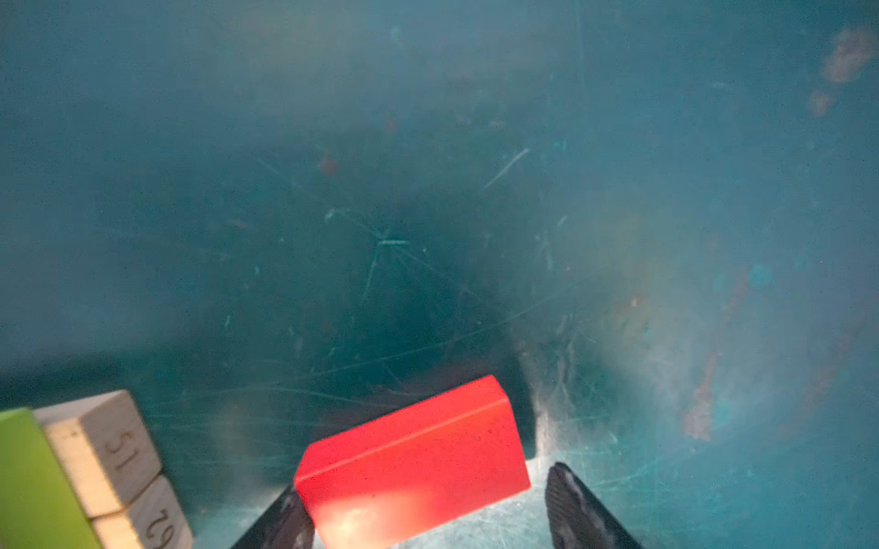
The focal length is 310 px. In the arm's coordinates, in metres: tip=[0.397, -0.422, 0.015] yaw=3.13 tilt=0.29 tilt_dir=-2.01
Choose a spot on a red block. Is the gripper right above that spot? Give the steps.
Red block: at (389, 479)
Going straight down, the gripper lands at: (431, 474)
Offset right in the picture ≈ -0.012 m
Offset up in the picture ≈ 0.012 m
Picture right, in the arm's axes = (cos(yaw), sin(yaw)) = (cos(3.13), sin(3.13)) = (-1.000, 0.012)
Picture up, in the arm's axes = (-sin(yaw), cos(yaw)) = (-0.012, -1.000)
Move = offset right · picture right + offset up · picture up = -0.012 · (-1.000, 0.012) + 0.012 · (-0.012, -1.000) = (0.012, -0.012) m
Goal = tip + move = (0.397, -0.422) + (0.012, -0.012) = (0.409, -0.434) m
Length of the move = √(0.012² + (-0.012)²) = 0.017 m
Lined up (within 0.02 m)? 0.017 < 0.02, so yes
